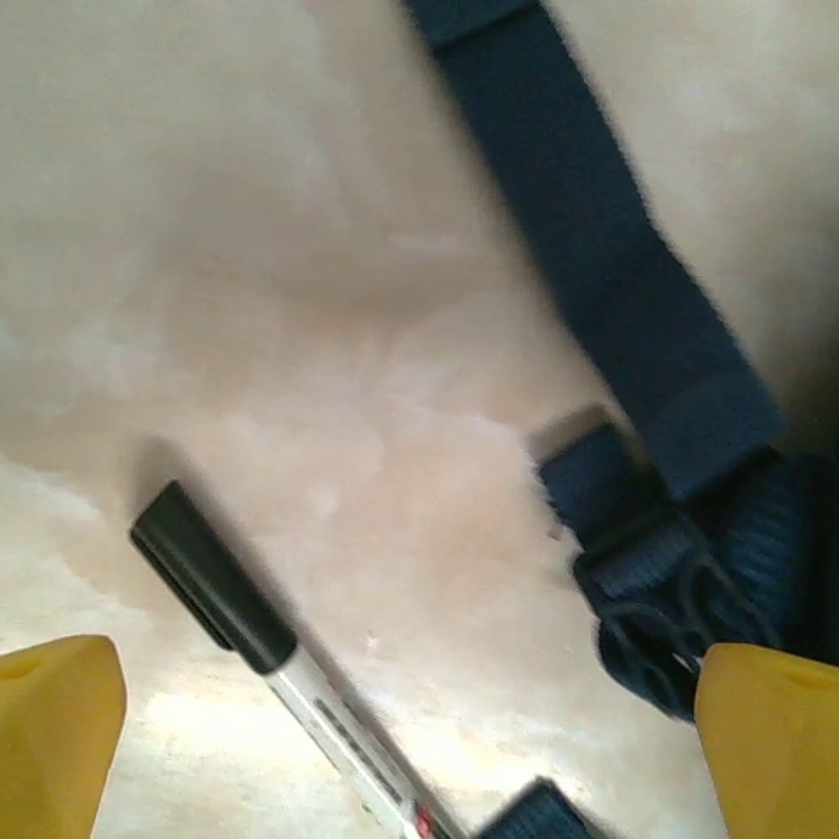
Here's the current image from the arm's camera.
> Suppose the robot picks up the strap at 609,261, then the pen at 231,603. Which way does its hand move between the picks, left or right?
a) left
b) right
a)
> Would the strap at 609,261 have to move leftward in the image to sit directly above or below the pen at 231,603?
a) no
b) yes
b)
